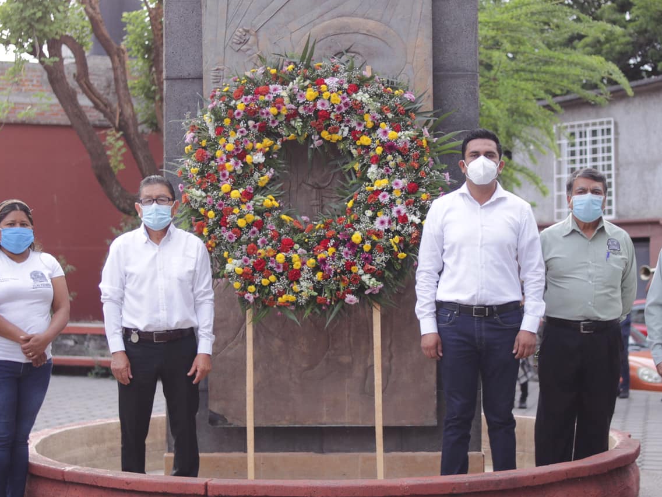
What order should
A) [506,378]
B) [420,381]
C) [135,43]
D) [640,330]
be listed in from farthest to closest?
[135,43], [640,330], [420,381], [506,378]

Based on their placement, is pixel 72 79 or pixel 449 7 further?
pixel 72 79

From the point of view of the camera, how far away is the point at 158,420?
25.7 ft

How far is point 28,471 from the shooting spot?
5.63 meters

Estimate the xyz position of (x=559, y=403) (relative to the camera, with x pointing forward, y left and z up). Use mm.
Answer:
(5896, -1245, -845)

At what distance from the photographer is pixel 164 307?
225 inches

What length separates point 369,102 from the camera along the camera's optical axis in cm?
634

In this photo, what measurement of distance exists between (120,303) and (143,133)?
16.1 meters

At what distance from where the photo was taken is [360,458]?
6.84 meters

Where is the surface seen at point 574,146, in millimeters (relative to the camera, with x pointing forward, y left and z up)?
(25693, -5775, 2421)

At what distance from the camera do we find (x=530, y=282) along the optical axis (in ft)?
18.4

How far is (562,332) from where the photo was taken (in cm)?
583

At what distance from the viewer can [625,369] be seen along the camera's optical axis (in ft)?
45.7

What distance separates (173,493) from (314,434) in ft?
6.56

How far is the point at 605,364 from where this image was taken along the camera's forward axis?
585 centimetres

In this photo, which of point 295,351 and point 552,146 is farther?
point 552,146

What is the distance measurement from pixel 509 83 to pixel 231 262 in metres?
10.4

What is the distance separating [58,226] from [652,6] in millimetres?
15329

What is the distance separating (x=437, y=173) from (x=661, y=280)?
1441 millimetres

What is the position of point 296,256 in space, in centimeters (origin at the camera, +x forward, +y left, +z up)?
(617, 19, -5)

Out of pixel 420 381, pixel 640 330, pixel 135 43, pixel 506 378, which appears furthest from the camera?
pixel 135 43

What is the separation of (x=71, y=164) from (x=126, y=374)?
16365 millimetres

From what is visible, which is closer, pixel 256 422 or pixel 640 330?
pixel 256 422
